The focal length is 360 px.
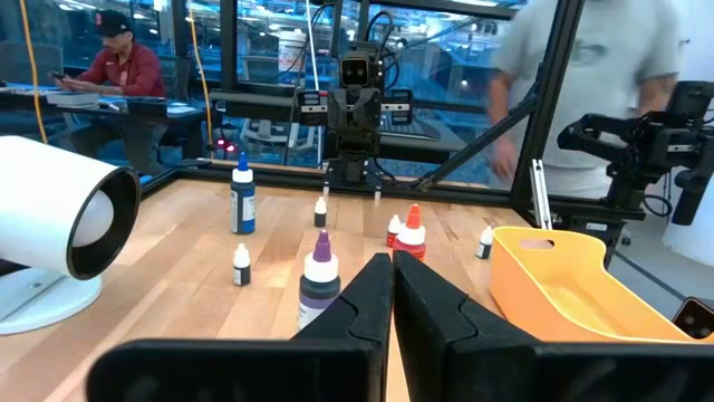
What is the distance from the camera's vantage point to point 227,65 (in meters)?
1.140

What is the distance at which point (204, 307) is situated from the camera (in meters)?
0.373

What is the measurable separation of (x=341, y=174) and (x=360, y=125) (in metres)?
0.252

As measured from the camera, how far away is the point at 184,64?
2758 millimetres

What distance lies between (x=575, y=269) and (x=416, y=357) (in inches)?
18.15

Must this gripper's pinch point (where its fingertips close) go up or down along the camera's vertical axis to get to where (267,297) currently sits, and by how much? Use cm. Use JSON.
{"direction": "down", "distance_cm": 8.3}

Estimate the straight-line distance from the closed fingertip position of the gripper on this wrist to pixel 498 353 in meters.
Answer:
0.066

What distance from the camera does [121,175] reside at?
340 millimetres

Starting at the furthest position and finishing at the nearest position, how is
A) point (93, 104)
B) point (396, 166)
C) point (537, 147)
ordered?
point (93, 104)
point (396, 166)
point (537, 147)

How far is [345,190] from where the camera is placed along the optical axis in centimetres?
75.9

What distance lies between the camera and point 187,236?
516 mm

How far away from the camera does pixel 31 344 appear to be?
30.4cm

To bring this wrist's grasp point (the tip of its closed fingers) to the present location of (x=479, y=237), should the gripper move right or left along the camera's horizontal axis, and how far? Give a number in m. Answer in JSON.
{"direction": "right", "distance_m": 0.195}

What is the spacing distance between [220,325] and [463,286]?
293 mm

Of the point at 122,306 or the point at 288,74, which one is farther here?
the point at 288,74

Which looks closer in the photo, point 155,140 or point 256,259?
point 256,259

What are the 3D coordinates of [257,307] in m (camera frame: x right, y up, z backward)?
(-0.109, -0.108, -0.381)

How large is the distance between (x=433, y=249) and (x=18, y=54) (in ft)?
9.838

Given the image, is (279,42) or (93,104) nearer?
(279,42)

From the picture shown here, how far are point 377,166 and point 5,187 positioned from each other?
646mm

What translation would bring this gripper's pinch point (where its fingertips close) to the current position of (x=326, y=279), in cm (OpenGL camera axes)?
(-3.7, -4.1, -18.3)

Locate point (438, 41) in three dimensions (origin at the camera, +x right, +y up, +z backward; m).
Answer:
(0.632, 1.307, -2.883)

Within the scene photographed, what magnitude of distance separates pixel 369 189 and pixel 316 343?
2.384 feet

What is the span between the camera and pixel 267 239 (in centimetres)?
53.3

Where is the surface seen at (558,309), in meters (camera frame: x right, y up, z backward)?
(0.169, -0.089, -0.305)

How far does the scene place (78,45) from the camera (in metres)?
2.533

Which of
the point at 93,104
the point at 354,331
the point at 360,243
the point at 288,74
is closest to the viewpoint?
the point at 354,331
